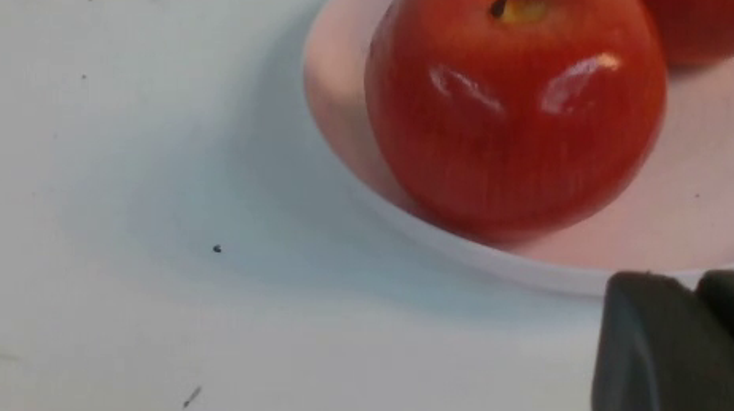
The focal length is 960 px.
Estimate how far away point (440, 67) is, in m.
0.234
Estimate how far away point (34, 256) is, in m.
0.304
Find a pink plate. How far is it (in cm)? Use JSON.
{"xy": [726, 195], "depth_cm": 28.6}
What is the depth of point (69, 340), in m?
0.278
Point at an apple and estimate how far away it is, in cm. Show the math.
Pixel: (515, 65)
Edge pixels: (373, 127), (660, 52)
Size in the image = sqrt((660 - 373)^2 + (127 - 52)^2) = 297 px
Physical size: about 7.4 cm
Depth = focal length * physical size / size in the image = 960 * 7.4 / 297 = 23.9 cm
